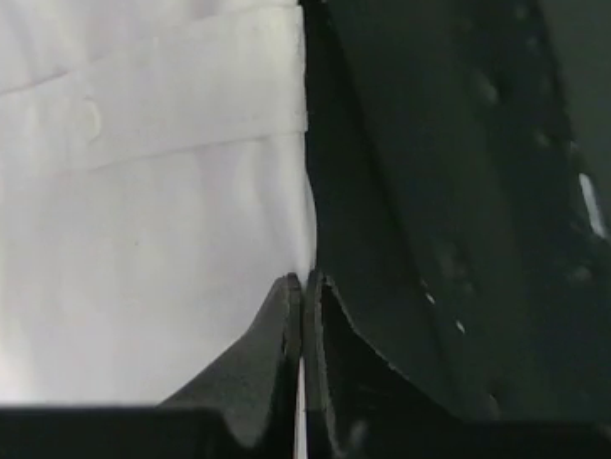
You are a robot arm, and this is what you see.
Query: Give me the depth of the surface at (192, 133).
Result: 21.9 centimeters
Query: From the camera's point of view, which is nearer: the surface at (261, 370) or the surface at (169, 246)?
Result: The surface at (261, 370)
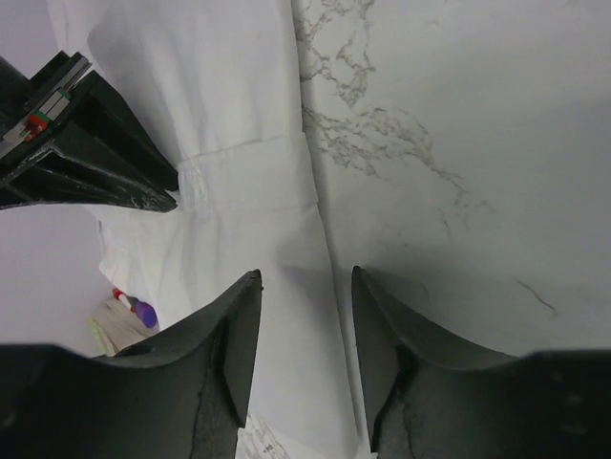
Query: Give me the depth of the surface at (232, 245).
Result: 19.6 centimeters
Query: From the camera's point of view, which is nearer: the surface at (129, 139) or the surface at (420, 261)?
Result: The surface at (420, 261)
